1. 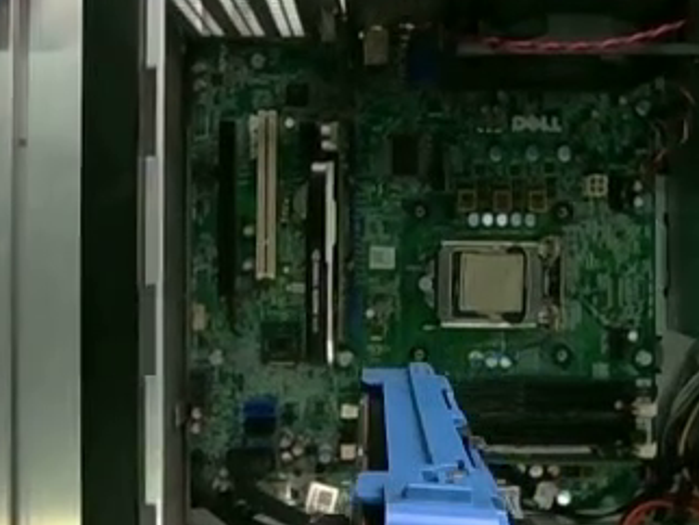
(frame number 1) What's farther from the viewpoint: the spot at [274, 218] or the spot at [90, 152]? the spot at [274, 218]
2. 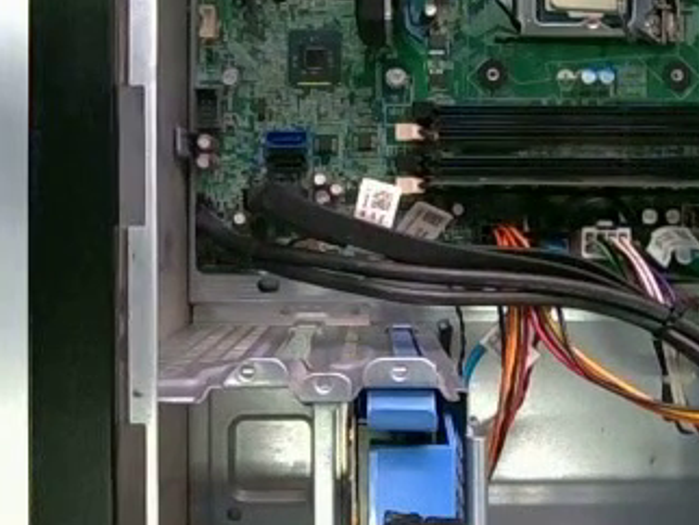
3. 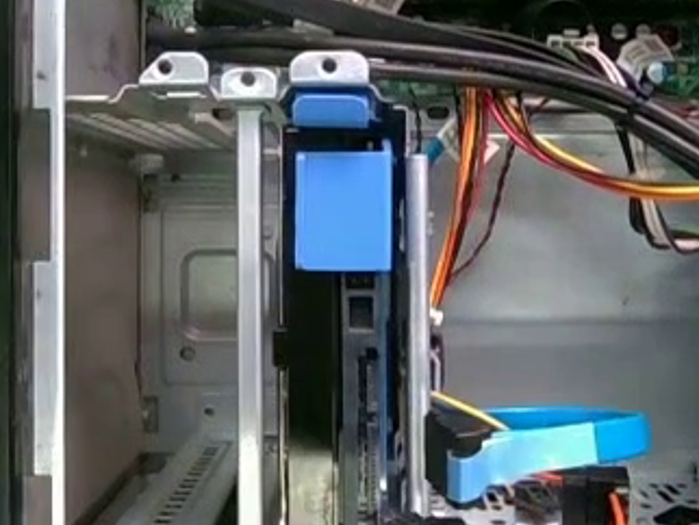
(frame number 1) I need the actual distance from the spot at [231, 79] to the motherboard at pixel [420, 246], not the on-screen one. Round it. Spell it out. thirteen centimetres
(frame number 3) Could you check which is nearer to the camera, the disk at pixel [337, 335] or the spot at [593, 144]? the disk at pixel [337, 335]
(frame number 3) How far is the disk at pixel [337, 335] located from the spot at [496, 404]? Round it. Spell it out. seventeen centimetres
